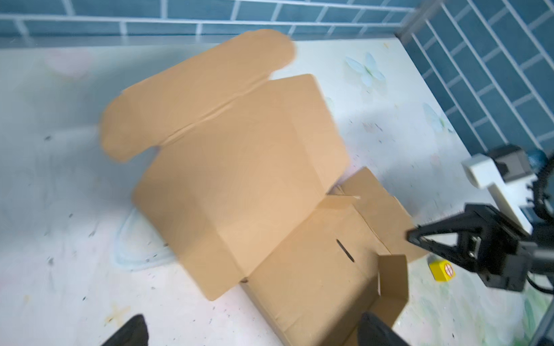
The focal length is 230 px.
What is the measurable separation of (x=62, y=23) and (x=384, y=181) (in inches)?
22.85

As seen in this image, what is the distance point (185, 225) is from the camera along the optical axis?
0.196 m

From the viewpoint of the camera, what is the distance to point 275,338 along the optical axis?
0.884 ft

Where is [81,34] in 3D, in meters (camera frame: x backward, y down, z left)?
(-0.327, -0.196, 0.296)

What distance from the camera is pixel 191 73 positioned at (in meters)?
0.203

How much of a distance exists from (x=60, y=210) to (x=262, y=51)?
26.9 centimetres

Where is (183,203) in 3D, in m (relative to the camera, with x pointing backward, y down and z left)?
(-0.197, 0.027, 0.087)

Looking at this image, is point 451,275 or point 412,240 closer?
point 412,240

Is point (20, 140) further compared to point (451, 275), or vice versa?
point (451, 275)

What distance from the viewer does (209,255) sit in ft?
0.676

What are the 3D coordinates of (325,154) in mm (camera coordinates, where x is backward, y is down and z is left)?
(-304, -20, -60)

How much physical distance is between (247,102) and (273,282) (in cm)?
21.3

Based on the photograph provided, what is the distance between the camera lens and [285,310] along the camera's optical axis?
0.938 ft

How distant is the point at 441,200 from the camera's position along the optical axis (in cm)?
52.9

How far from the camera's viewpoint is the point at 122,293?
0.714 feet

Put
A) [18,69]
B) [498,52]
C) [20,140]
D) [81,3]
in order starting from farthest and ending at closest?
[498,52] > [81,3] > [18,69] > [20,140]

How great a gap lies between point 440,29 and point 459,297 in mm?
655

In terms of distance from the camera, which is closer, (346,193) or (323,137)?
(323,137)

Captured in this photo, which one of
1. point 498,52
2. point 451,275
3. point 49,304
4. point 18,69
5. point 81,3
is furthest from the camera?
point 498,52

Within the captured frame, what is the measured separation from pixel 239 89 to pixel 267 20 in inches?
13.06

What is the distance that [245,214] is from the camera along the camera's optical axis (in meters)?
0.236

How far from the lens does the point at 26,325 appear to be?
6.89 inches

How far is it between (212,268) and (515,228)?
341 mm
